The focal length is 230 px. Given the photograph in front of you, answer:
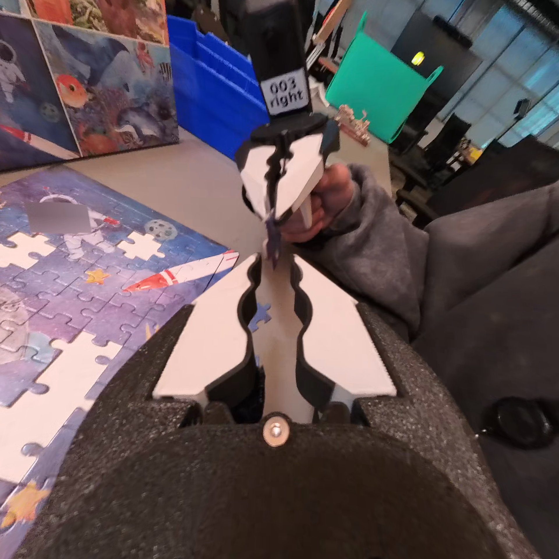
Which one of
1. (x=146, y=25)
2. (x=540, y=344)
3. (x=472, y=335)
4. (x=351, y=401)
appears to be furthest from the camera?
(x=146, y=25)

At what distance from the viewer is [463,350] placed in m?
0.242

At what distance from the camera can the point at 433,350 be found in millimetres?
274

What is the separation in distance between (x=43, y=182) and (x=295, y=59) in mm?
265

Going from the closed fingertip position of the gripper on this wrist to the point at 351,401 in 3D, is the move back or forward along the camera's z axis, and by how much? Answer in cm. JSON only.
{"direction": "back", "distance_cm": 9.0}

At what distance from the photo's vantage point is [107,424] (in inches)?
2.20

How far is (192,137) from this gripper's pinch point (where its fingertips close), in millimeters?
379

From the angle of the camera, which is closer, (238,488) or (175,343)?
(238,488)

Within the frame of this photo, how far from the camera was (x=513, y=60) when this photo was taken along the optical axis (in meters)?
4.607

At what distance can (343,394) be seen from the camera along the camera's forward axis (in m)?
0.064

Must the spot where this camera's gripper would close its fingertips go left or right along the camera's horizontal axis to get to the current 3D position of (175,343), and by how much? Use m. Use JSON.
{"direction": "left", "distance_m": 0.034}

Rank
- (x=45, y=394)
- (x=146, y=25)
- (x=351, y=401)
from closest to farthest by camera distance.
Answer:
(x=351, y=401) < (x=45, y=394) < (x=146, y=25)

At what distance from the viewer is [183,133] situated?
0.405 m

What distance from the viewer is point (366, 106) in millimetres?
1099

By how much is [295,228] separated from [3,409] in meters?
0.251

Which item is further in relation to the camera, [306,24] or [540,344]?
[306,24]

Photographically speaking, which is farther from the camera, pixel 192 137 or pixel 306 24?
pixel 306 24

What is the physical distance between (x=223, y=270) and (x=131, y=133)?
0.227 metres

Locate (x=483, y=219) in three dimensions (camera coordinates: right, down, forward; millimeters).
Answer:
(259, -77, 298)

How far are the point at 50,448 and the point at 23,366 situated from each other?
54 millimetres

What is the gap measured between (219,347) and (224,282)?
0.037 metres

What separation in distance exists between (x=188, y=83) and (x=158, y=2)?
0.087 m

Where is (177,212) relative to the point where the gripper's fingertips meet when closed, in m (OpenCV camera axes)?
(-0.125, -0.067, 0.135)

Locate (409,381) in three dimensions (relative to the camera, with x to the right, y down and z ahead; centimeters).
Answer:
(3.7, 2.9, 6.6)

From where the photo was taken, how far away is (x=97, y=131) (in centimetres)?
27.5

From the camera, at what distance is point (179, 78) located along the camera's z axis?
358mm

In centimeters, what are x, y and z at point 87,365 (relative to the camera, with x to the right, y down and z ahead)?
(-13.6, 6.1, 16.6)
